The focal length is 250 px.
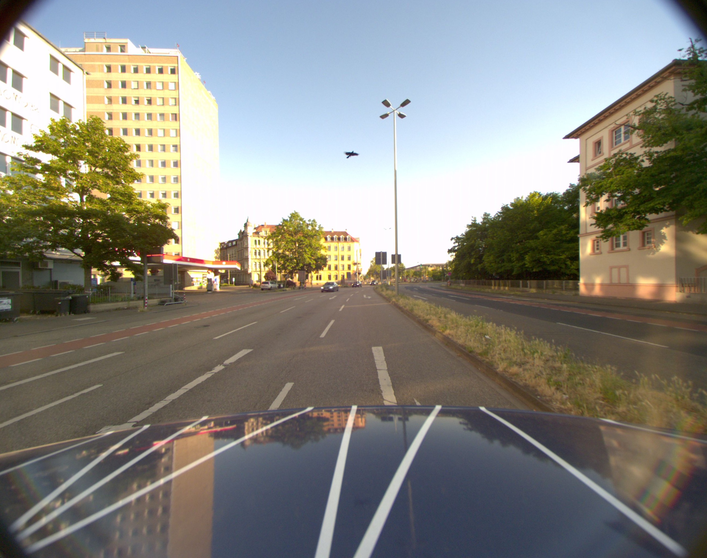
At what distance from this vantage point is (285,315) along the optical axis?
12.3 metres

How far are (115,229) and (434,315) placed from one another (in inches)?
649

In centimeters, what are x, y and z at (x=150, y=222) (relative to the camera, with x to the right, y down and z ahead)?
(-1267, -368, 1541)

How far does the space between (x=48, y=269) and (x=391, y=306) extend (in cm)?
2334

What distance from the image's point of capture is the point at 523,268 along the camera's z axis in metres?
26.7

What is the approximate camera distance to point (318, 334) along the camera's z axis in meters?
7.82

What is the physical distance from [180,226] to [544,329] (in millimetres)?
53428

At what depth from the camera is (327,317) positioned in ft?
37.1

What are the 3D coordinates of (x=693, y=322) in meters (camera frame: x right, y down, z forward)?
(12.52, 1.51, 9.19)

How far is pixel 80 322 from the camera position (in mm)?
11683

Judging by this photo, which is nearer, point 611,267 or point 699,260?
point 699,260

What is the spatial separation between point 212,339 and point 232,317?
16.4 ft

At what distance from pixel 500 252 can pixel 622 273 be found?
43.2 ft

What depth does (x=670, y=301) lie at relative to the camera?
1373 centimetres

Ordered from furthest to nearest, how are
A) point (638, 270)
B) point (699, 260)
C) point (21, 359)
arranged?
point (638, 270), point (699, 260), point (21, 359)

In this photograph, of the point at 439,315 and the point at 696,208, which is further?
the point at 696,208

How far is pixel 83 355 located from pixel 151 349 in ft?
5.04

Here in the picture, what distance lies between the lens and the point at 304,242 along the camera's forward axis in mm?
49997

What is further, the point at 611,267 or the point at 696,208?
the point at 611,267

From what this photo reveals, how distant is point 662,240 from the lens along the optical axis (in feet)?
46.3

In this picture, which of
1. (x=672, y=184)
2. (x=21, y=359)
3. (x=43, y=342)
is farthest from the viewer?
(x=672, y=184)

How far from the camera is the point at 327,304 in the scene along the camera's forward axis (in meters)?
17.1

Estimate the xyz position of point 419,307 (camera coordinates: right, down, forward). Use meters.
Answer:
(2.87, 1.15, 11.12)
